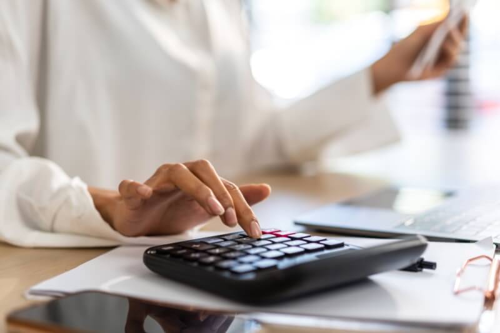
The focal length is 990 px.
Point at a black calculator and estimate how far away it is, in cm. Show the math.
Position in the image: (275, 263)
Edges: (148, 266), (418, 258)
Apparent span = √((418 − 148)² + (266 − 258)²) = 270 px
True span ≈ 17.5 cm
Distance from the camera = focal length × true span ÷ apparent span = 990 × 17.5 ÷ 270 = 64.2 cm
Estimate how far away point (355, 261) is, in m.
0.632
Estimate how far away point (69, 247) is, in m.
0.829
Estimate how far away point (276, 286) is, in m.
0.604
